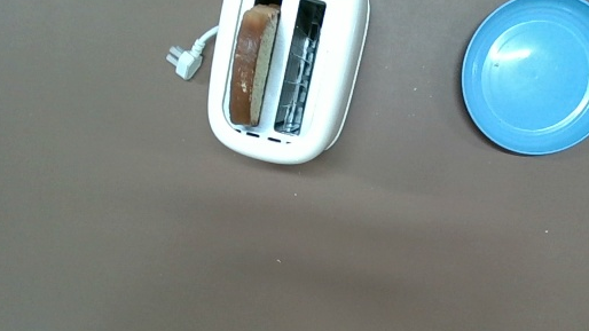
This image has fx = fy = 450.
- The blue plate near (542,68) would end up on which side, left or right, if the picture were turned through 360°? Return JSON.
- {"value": "right"}
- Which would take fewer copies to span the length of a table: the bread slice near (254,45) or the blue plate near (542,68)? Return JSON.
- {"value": "the blue plate"}
